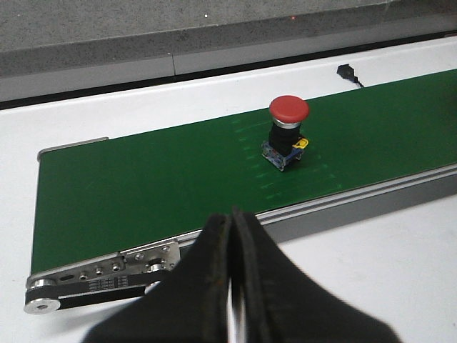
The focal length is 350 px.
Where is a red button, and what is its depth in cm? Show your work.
Position in the image: (289, 108)
Opposite edges: (269, 109), (308, 109)
Size in the image = 308 - 269 = 39 px
True size ≈ 3.5 cm
Distance = focal length × true size / size in the image = 350 × 3.5 / 39 = 31.4 cm
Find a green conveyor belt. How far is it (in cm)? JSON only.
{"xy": [116, 194], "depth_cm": 36.0}
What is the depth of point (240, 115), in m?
0.44
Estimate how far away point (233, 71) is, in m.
0.62
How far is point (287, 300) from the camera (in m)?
0.07
